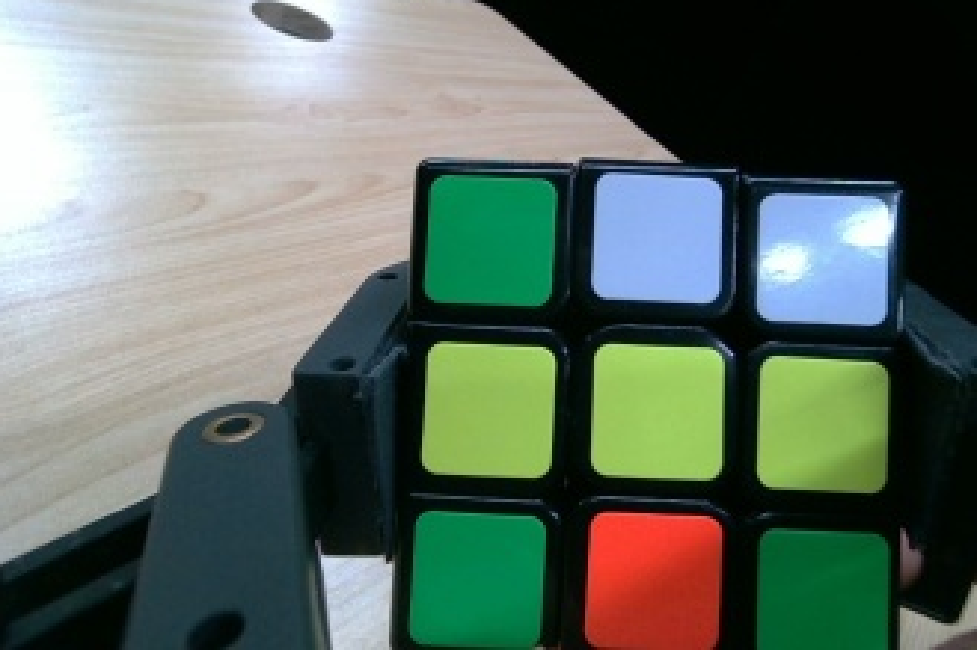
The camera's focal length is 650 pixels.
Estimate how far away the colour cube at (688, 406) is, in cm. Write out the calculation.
True size ≈ 6.1 cm
Edges: (406, 401), (896, 410)
Size in the image = √((896 - 406)² + (410 - 401)²) = 490 px
Distance from the camera = focal length · true size / size in the image = 650 · 6.1 / 490 = 8.1 cm
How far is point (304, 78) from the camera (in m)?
0.361
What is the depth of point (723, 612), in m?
0.077
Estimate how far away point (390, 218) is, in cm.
30.1
